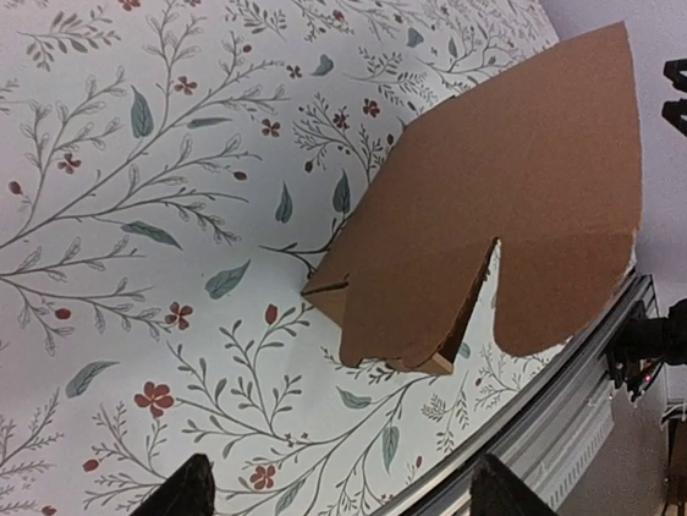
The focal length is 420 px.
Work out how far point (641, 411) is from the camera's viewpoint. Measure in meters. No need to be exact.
0.54 m.
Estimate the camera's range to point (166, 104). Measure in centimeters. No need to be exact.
22 cm.
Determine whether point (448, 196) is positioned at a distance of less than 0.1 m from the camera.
No.
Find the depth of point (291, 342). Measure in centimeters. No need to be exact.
24 cm.
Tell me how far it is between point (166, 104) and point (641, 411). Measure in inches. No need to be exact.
30 in.
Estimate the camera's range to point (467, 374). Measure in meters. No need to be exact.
0.32 m.
